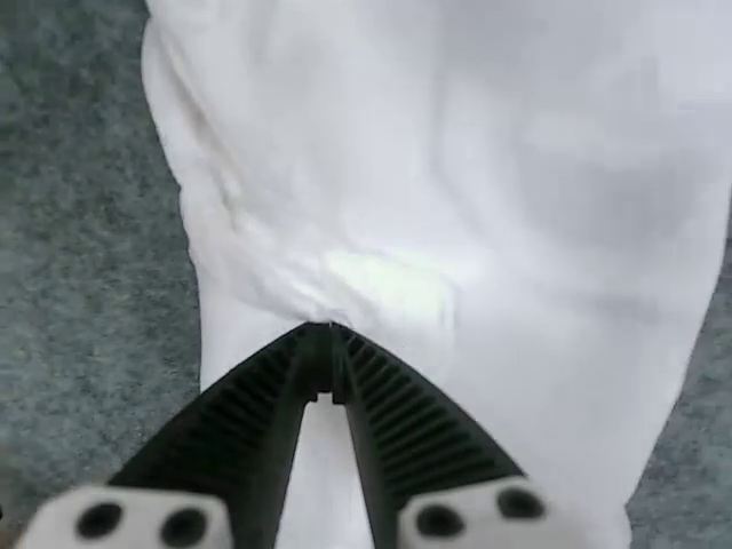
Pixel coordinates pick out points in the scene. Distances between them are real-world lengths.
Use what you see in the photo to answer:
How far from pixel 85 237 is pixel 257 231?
4.9cm

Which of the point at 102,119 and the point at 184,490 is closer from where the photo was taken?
the point at 184,490

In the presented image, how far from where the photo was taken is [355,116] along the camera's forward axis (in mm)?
122

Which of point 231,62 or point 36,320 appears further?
point 36,320

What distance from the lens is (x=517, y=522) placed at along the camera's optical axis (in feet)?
0.24

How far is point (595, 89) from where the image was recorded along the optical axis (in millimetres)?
120

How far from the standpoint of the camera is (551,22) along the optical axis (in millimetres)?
113

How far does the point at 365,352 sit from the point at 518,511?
0.168 feet

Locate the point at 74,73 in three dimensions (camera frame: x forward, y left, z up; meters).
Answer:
(0.123, 0.067, 0.046)

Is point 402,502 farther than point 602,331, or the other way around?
point 602,331

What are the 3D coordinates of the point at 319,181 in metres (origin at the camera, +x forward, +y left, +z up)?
(0.129, 0.010, 0.021)

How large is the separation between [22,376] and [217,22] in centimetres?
13.0

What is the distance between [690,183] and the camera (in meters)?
0.13

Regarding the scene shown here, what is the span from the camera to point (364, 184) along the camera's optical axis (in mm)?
129

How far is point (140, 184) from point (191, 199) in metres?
0.01

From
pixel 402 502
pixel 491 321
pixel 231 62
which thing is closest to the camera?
pixel 402 502

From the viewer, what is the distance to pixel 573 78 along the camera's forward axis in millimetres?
119

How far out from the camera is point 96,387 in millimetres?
167

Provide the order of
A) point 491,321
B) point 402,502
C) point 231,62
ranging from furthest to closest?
1. point 491,321
2. point 231,62
3. point 402,502

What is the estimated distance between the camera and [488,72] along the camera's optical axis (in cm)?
12.0

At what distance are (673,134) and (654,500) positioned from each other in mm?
130

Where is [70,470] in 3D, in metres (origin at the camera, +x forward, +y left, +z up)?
(0.186, 0.103, -0.073)

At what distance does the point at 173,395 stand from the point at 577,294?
126mm
